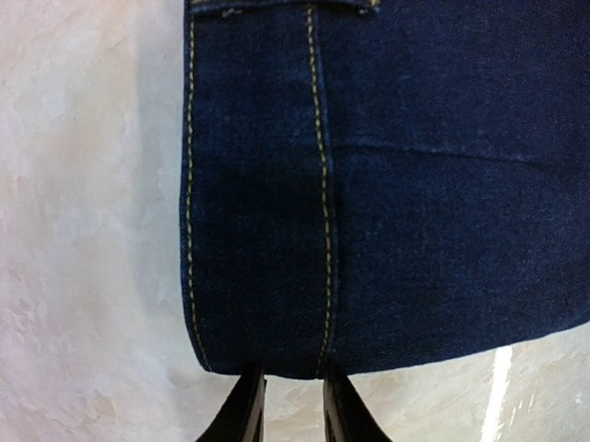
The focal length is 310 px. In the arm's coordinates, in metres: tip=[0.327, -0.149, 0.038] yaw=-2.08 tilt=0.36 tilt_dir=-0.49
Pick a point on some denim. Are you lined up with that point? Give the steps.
Denim: at (385, 186)
Where the gripper would land: (294, 337)
Offset right in the picture ≈ 0.038 m
Offset up in the picture ≈ 0.063 m
Picture right, in the arm's axes = (cos(yaw), sin(yaw)) = (cos(-2.08), sin(-2.08)) = (-0.487, -0.873)
Picture up, in the arm's axes = (-sin(yaw), cos(yaw)) = (0.873, -0.487)
Move = offset right · picture right + offset up · picture up = 0.038 · (-0.487, -0.873) + 0.063 · (0.873, -0.487) = (0.036, -0.064) m
New position = tip + move = (0.327, -0.149) + (0.036, -0.064) = (0.363, -0.213) m
Distance to move = √(0.036² + (-0.064)²) = 0.073 m
Lined up (within 0.02 m)? 0.073 ≥ 0.02, so no
